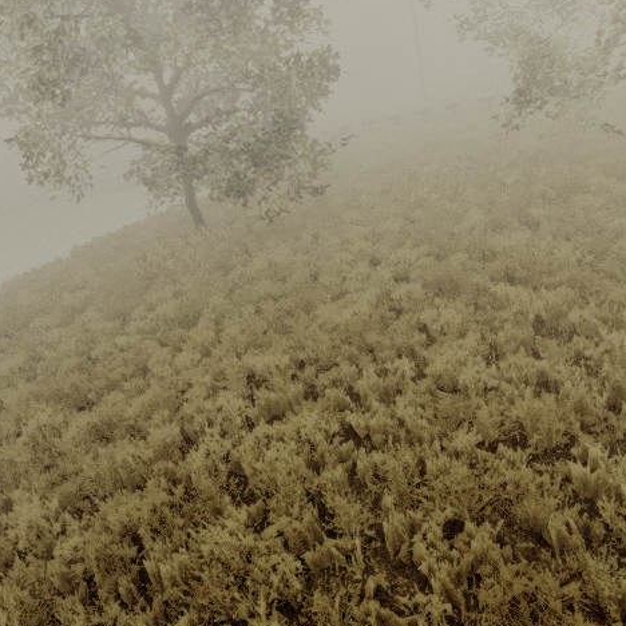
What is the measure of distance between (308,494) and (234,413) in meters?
1.49

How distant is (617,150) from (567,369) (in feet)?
32.0

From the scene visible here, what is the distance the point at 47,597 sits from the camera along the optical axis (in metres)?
4.07

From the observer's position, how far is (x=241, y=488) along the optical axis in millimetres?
5002

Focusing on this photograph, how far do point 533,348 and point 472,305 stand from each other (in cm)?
102

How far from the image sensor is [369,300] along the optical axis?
7.77 m

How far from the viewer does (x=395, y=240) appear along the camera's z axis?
34.2 feet

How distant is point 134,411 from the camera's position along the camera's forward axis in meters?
6.34

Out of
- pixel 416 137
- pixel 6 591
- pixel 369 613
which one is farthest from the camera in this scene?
pixel 416 137

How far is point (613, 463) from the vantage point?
437 cm

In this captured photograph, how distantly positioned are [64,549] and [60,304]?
29.7 feet

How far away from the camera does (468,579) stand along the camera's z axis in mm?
3965

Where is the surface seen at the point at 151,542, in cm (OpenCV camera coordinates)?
(-169, 235, 457)

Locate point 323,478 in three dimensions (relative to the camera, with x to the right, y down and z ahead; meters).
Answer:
(0.08, 1.72, 4.76)

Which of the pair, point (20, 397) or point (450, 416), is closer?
point (450, 416)

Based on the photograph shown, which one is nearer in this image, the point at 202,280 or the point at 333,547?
the point at 333,547

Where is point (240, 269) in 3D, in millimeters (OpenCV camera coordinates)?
(-1965, -1191, 11177)

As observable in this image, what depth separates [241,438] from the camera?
218 inches

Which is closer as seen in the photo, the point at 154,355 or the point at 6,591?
the point at 6,591

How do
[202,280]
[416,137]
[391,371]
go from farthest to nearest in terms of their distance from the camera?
[416,137] > [202,280] > [391,371]

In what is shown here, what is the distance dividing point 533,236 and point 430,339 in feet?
13.8

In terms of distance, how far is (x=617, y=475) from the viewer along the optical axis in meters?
4.23

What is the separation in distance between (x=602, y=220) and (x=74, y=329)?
11443 millimetres
